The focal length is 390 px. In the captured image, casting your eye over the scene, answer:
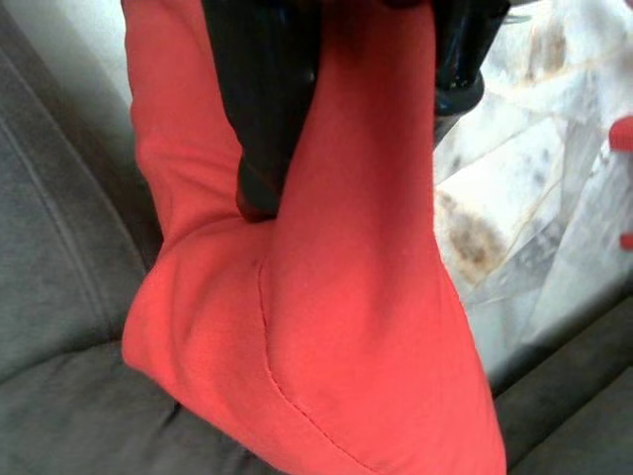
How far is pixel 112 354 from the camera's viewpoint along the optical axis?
187mm

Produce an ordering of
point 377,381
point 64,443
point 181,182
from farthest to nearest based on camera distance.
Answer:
1. point 64,443
2. point 181,182
3. point 377,381

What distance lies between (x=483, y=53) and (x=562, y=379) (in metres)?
0.969

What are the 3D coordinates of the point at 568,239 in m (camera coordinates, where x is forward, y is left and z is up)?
(0.937, -0.601, -0.012)

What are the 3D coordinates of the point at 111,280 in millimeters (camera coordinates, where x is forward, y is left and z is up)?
(226, 120, -26)

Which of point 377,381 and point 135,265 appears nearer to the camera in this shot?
point 377,381

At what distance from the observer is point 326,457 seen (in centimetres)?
7.2

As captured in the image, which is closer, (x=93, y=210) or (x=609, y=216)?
(x=93, y=210)

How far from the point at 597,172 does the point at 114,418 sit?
1.084 meters

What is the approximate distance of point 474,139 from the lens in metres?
0.775

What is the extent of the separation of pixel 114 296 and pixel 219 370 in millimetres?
177

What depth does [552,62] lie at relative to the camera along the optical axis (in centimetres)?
79.7

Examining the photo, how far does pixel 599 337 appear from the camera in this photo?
865mm

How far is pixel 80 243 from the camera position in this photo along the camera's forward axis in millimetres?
219

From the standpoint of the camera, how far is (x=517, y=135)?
811 mm

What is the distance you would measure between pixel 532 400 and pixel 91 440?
898mm

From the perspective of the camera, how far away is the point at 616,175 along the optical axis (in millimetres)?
941

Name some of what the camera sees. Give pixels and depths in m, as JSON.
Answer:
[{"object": "red fabric", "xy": [326, 298], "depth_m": 0.056}]
